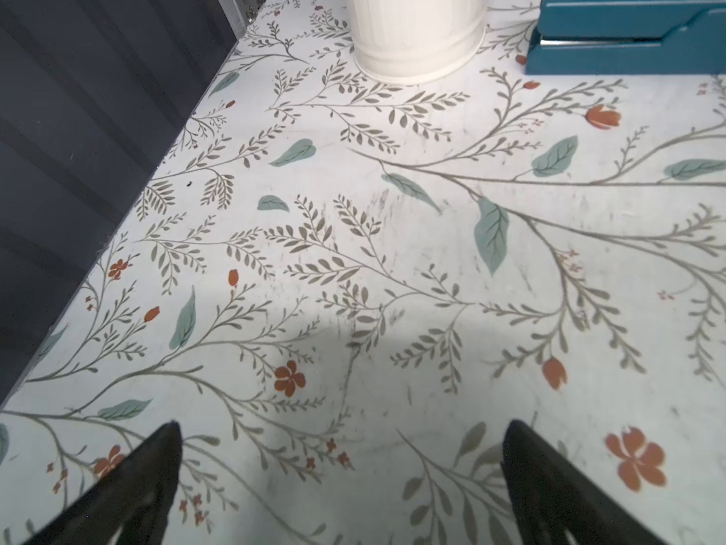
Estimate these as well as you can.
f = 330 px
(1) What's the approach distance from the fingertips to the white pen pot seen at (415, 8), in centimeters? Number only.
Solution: 15.8
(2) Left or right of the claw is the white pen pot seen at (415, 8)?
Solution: right
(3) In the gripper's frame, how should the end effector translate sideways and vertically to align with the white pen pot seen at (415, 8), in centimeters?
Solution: 4.5 to the right; 12.2 up
